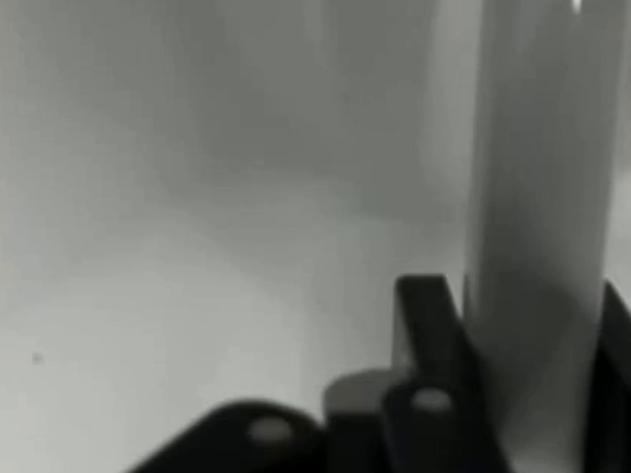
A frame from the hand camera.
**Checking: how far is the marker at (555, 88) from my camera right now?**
Roughly 13.7 centimeters.

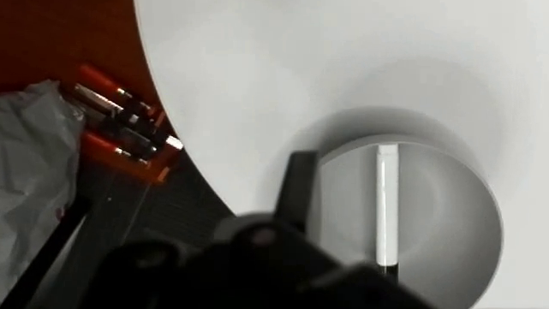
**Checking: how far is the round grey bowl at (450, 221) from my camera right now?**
Roughly 51.7 centimeters.

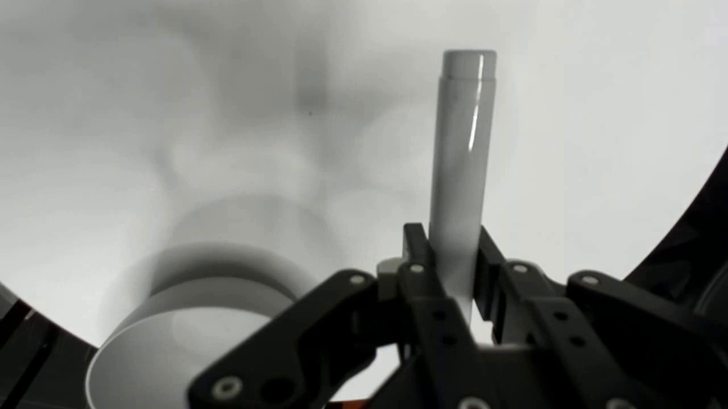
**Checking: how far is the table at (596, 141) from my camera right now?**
Roughly 33.0 centimeters.

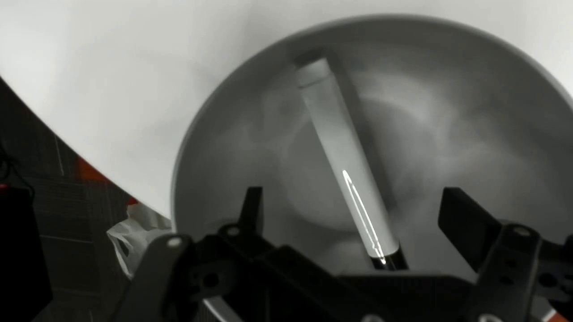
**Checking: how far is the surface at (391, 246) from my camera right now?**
Roughly 17.7 centimeters.

